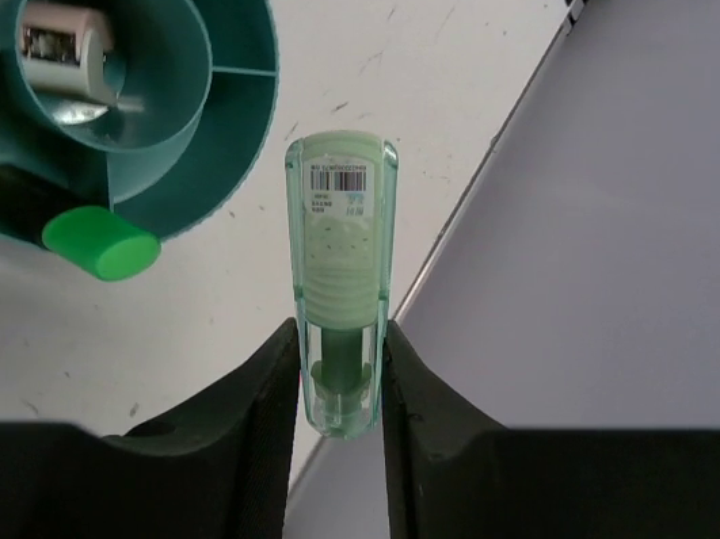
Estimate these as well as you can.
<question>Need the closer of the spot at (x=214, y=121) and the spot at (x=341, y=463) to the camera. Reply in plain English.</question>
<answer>The spot at (x=214, y=121) sits closer.</answer>
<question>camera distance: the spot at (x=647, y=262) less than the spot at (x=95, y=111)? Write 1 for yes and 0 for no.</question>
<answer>0</answer>
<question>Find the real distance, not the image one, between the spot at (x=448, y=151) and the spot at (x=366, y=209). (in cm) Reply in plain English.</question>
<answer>Around 36.3 cm.</answer>
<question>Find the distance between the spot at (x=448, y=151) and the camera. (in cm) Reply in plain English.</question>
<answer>It's 46.9 cm away.</answer>
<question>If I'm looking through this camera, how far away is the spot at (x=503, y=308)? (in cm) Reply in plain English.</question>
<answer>It's roughly 48.9 cm from the lens.</answer>
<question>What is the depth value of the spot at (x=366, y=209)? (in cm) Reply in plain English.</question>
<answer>12.6 cm.</answer>
